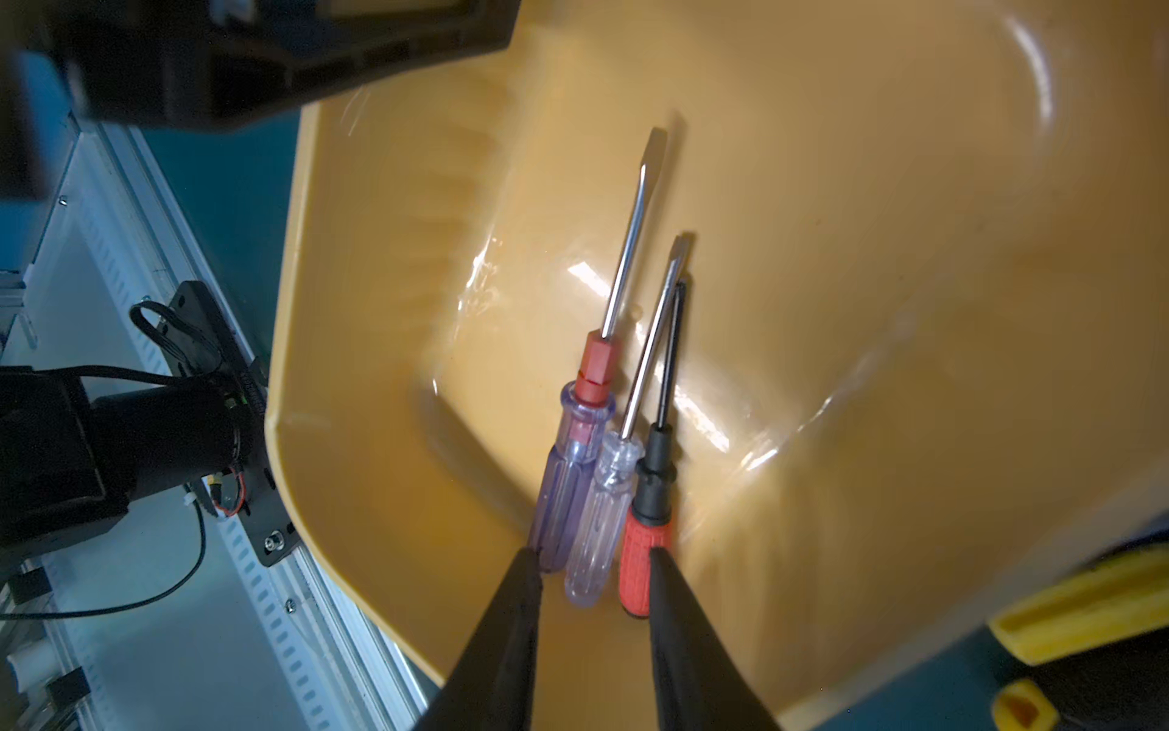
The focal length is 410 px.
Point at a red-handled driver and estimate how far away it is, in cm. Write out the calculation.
Position in the image: (647, 526)
Edge pixels: (637, 617), (685, 281)
Size in the image = √((685 - 637)² + (617 - 281)²) = 339 px
True size ≈ 12.3 cm
Depth = focal length · true size / size in the image = 410 · 12.3 / 339 = 14.9 cm
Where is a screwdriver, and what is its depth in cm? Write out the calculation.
Position in the image: (586, 399)
Edge pixels: (549, 572), (645, 148)
Size in the image = √((645 - 549)² + (572 - 148)²) = 435 px
True size ≈ 15.6 cm
Depth = focal length · true size / size in the image = 410 · 15.6 / 435 = 14.7 cm
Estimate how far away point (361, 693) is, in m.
0.28
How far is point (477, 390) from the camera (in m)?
0.18
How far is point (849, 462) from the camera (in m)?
0.12
